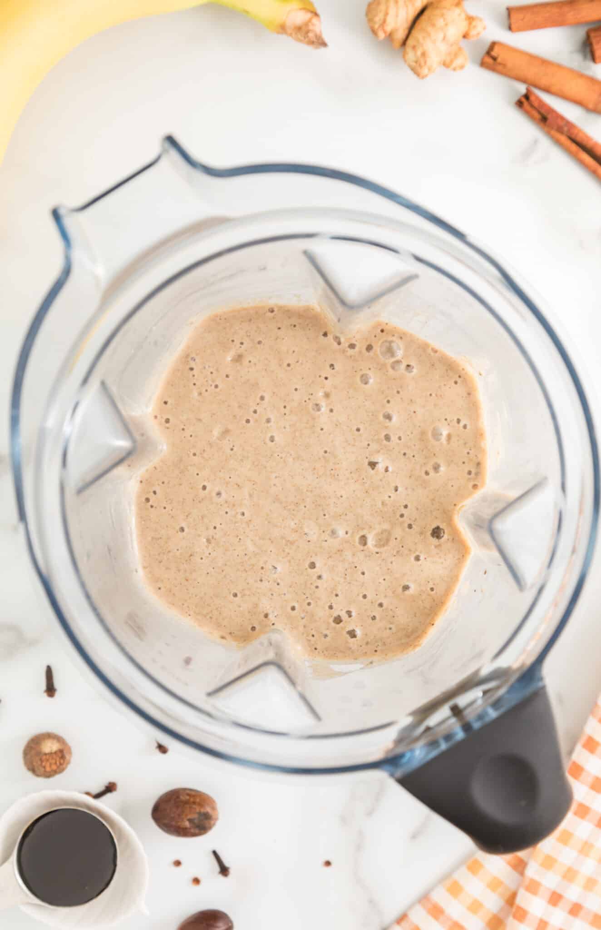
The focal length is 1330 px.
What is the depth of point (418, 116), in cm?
43.7
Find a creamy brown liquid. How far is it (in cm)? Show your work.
Pixel: (309, 482)
Opposite edges: (309, 309), (314, 657)
Apparent size = sqrt((314 - 309)^2 + (657 - 309)^2) = 348 px
Actual size ≈ 11.4 cm
Depth = focal length * actual size / apparent size = 1330 * 11.4 / 348 = 43.6 cm
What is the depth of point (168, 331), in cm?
42.9
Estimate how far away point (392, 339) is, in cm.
43.6
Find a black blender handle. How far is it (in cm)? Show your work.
Pixel: (500, 779)
Opposite edges: (442, 816), (557, 741)
Apparent size = sqrt((557 - 442)^2 + (816 - 741)^2) = 137 px
Actual size ≈ 3.9 cm
Depth = focal length * actual size / apparent size = 1330 * 3.9 / 137 = 37.9 cm
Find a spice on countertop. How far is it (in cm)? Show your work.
Pixel: (185, 812)
Opposite edges: (152, 811), (218, 814)
Apparent size = sqrt((218 - 152)^2 + (814 - 811)^2) = 66 px
Actual size ≈ 2.3 cm
Depth = focal length * actual size / apparent size = 1330 * 2.3 / 66 = 46.3 cm
